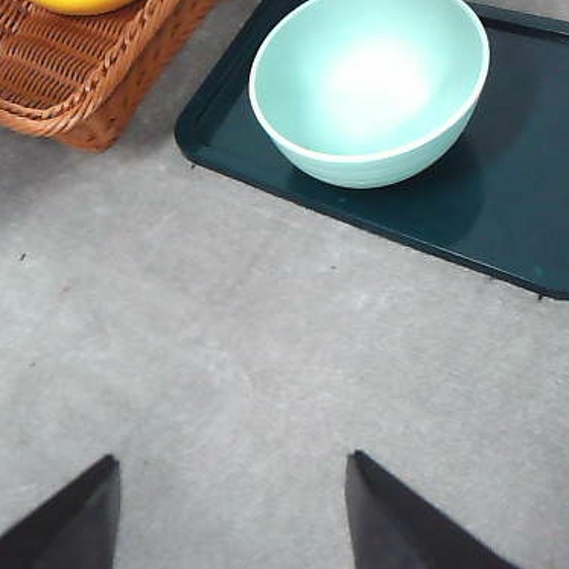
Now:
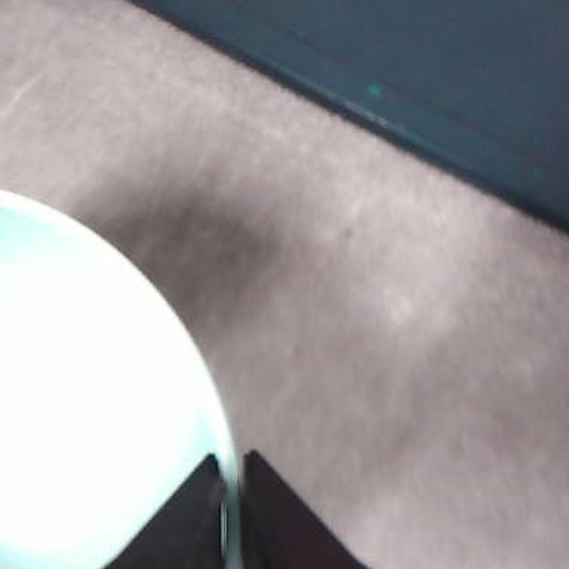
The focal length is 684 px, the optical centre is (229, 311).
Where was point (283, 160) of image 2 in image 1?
[299, 236]
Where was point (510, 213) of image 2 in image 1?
[414, 251]
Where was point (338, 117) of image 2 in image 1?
[326, 215]
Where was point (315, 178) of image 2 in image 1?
[316, 243]
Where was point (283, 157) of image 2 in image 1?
[299, 235]
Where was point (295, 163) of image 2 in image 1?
[306, 237]
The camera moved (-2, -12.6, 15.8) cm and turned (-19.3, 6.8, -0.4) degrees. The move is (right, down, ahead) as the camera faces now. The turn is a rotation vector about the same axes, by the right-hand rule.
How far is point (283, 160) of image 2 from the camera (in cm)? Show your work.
Same point in image 1: (299, 236)
Lens distortion: small
With the camera's turn undone = (299, 236) rotated by (19.3, -6.8, 0.4) degrees = (221, -15)
Parallax in y = -15 - 160 = -175 px
Pixels from centre = -15 - 311 = -326 px
Depth = (focal length * move down - pixels from centre * move ahead) / parallax = (684 * (-12.6) - (-326) * 15.8) / (-175) = (-8618.4 - (-5150.8)) / (-175) = -3467.6 / (-175) = 19.8 cm
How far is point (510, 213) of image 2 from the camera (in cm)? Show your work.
Same point in image 1: (414, 251)
Lens distortion: small
With the camera's turn undone = (414, 251) rotated by (19.3, -6.8, 0.4) degrees = (342, 8)
Parallax in y = 8 - 213 = -205 px
Pixels from centre = 8 - 311 = -303 px
Depth = (focal length * move down - pixels from centre * move ahead) / parallax = (684 * (-12.6) - (-303) * 15.8) / (-205) = (-8618.4 - (-4787.4)) / (-205) = -3831 / (-205) = 18.7 cm
